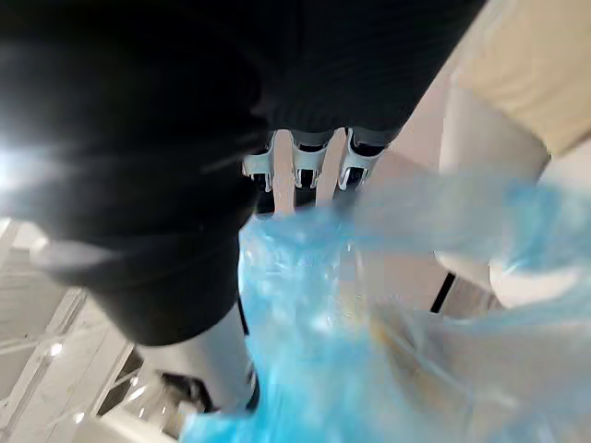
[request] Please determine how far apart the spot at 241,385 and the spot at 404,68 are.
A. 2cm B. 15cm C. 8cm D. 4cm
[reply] C. 8cm
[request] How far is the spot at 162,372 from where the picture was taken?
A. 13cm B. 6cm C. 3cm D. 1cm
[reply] B. 6cm
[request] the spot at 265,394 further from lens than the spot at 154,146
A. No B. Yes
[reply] B. Yes
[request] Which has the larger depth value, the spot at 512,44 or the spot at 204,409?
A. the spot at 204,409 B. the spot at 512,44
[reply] B. the spot at 512,44
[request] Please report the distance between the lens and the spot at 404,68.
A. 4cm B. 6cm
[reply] B. 6cm
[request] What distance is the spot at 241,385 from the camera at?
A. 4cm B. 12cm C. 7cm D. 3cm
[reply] C. 7cm
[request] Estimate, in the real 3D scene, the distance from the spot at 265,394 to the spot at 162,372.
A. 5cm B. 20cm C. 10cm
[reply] C. 10cm
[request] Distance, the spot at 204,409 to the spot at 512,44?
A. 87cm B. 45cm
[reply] A. 87cm
